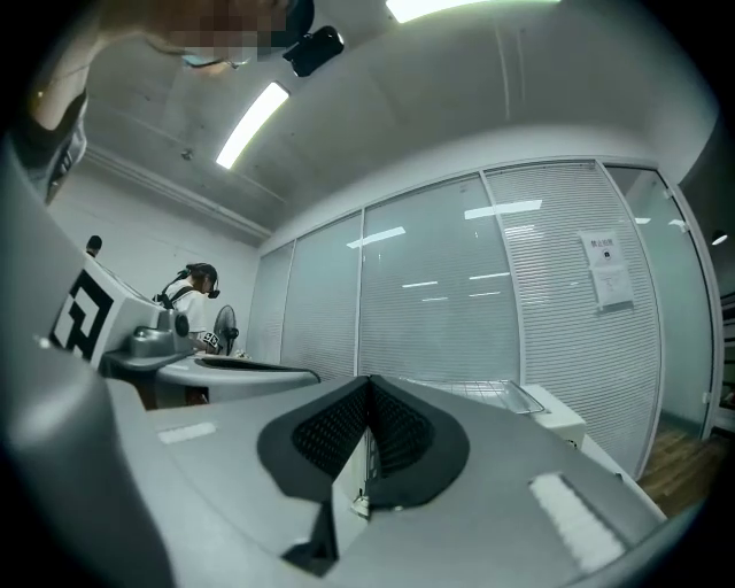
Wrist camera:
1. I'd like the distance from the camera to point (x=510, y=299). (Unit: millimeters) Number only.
817
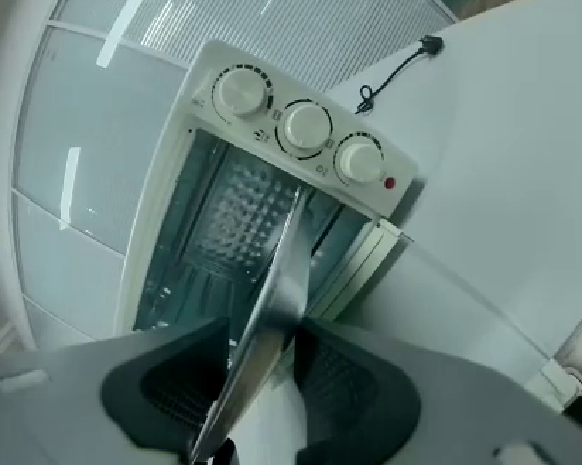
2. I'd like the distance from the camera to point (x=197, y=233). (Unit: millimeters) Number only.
454
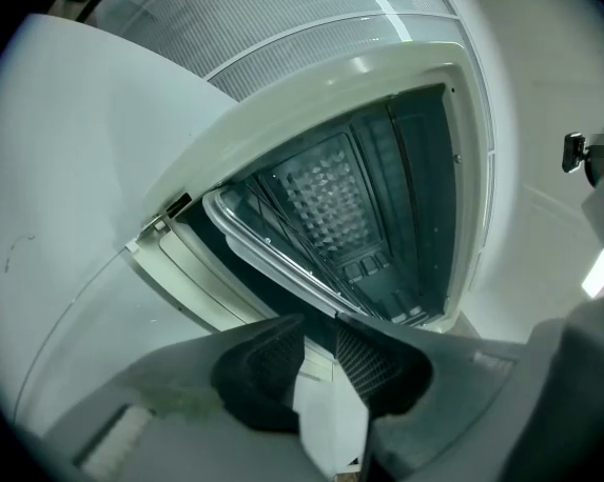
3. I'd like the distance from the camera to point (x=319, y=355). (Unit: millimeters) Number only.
221
